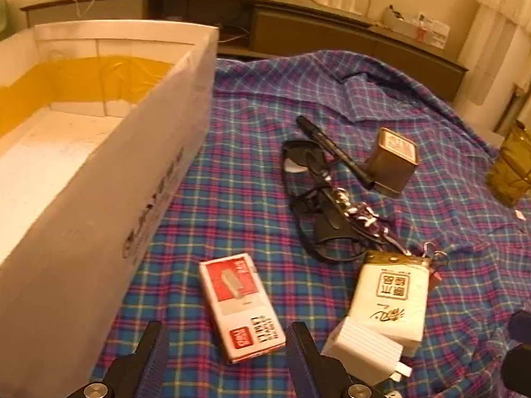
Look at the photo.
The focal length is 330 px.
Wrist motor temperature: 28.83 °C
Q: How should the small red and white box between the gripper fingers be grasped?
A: It should be grasped gently by its two long sides so that the thin cardboard is not crushed.
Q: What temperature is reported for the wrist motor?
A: The reported wrist motor temperature is 28.83 °C.
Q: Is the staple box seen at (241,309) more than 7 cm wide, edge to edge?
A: no
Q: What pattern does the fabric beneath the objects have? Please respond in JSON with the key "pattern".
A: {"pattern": "plaid"}
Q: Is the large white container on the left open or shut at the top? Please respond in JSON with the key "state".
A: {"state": "open"}
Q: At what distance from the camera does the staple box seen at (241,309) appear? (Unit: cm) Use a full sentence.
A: The camera sees the staple box seen at (241,309) at a depth of 20.1 cm.
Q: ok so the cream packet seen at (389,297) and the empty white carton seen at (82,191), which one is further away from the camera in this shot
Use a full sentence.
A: Of the cream packet seen at (389,297) and the empty white carton seen at (82,191), the one farther from the camera is the cream packet.
